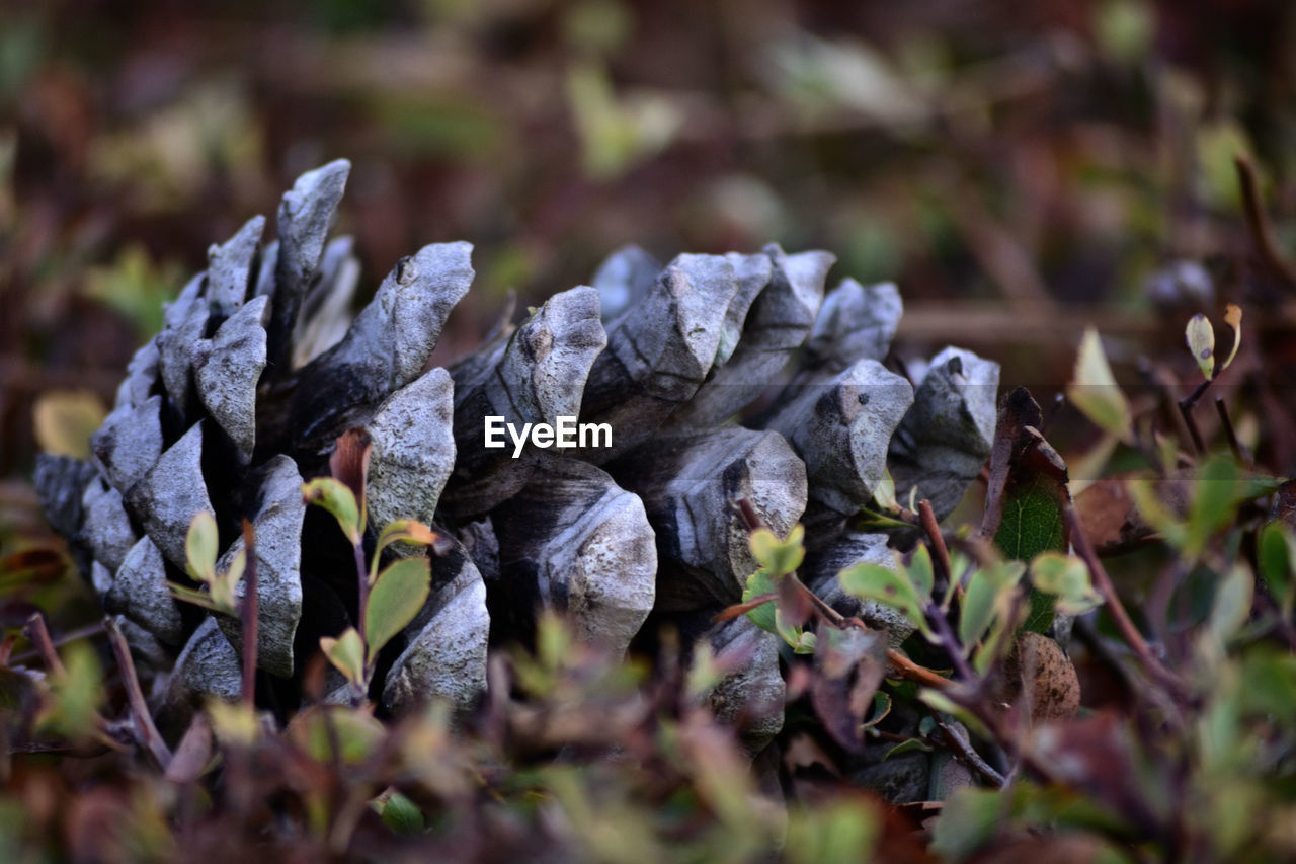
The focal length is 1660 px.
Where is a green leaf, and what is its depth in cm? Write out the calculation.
Position in the image: (1035, 534)
Edges: (1033, 475), (1037, 632)
Size in the image = sqrt((1037 - 1033)**2 + (632 - 475)**2) = 157 px
Physical size ~ 1.4 cm
Distance = focal length * physical size / size in the image = 1660 * 1.4 / 157 = 14.8 cm
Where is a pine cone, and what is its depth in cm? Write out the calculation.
Position in the image: (529, 498)
Edges: (36, 479), (989, 427)
Size in the image = sqrt((989 - 36)**2 + (479 - 427)**2) = 954 px
Physical size ~ 8.5 cm
Distance = focal length * physical size / size in the image = 1660 * 8.5 / 954 = 14.8 cm
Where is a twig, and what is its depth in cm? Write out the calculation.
Position in the image: (1119, 606)
Edges: (1067, 507), (1176, 696)
Size in the image = sqrt((1176 - 1067)**2 + (696 - 507)**2) = 218 px
Physical size ~ 1.7 cm
Distance = focal length * physical size / size in the image = 1660 * 1.7 / 218 = 12.9 cm
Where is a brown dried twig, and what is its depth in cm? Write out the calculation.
Position in the image: (137, 698)
Edges: (107, 618), (163, 770)
Size in the image = sqrt((163 - 107)**2 + (770 - 618)**2) = 162 px
Physical size ~ 1.3 cm
Distance = focal length * physical size / size in the image = 1660 * 1.3 / 162 = 13.3 cm
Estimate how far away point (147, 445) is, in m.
0.148
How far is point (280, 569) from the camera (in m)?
0.135
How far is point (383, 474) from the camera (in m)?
0.137
